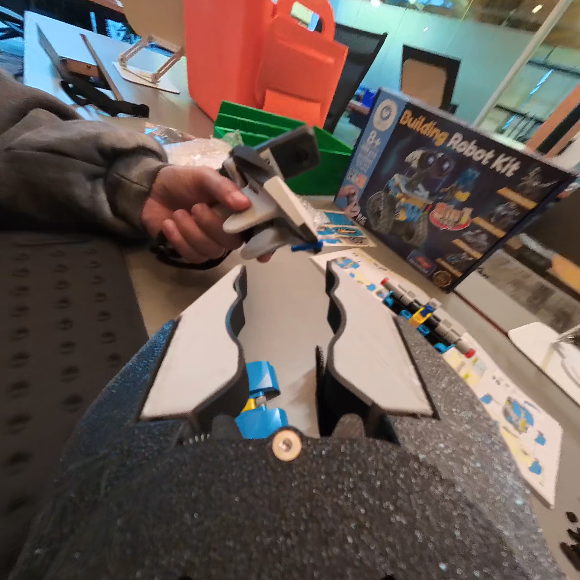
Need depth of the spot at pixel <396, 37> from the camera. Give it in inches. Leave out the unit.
143.9
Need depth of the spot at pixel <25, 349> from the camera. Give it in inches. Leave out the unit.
6.4
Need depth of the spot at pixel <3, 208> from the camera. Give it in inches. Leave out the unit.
8.6
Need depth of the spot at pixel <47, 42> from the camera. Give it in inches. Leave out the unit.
25.5
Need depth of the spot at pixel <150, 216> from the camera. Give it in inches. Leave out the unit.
9.6
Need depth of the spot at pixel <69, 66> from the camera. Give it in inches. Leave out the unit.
28.8
